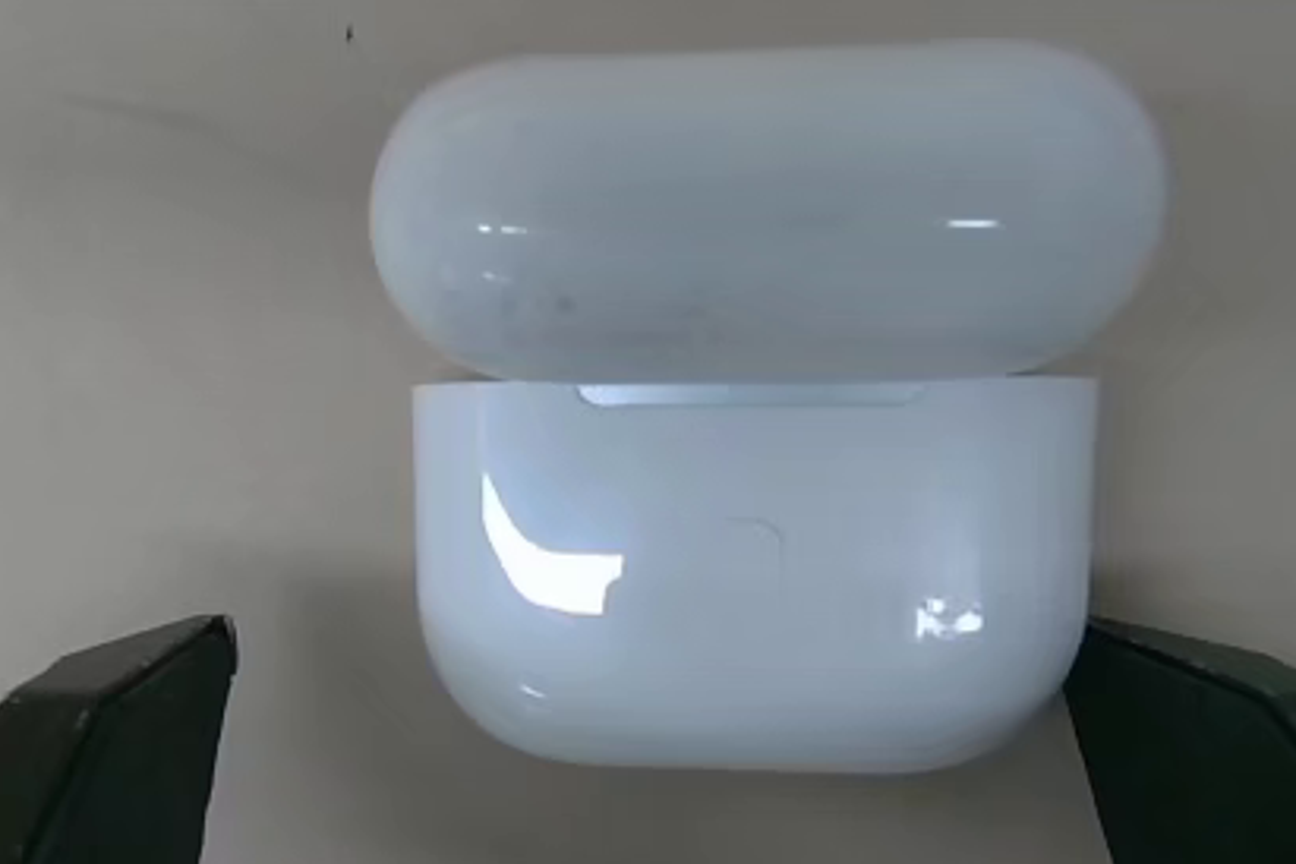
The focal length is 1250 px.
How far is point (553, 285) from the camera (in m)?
0.076
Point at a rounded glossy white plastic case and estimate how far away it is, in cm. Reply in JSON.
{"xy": [767, 528], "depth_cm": 8.5}
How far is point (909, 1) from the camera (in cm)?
9.2
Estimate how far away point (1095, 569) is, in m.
0.094
